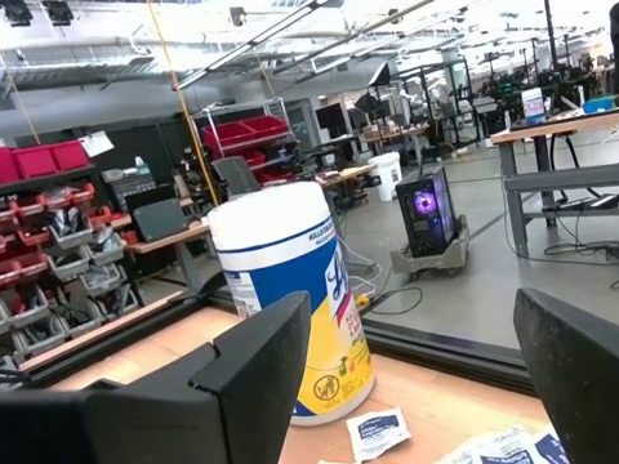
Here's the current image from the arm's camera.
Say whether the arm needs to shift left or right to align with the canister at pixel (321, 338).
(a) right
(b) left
(b) left
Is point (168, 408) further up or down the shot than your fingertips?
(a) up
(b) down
(b) down
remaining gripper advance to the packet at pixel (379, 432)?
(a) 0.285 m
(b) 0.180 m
(b) 0.180 m
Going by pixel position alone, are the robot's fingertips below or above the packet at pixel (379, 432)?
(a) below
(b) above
(b) above
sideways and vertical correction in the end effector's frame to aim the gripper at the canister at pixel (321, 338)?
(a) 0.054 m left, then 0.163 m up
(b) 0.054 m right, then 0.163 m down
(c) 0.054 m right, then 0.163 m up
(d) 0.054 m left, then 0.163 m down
(d) 0.054 m left, then 0.163 m down
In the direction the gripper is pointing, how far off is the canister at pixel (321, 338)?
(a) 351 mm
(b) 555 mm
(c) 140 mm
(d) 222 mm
(d) 222 mm
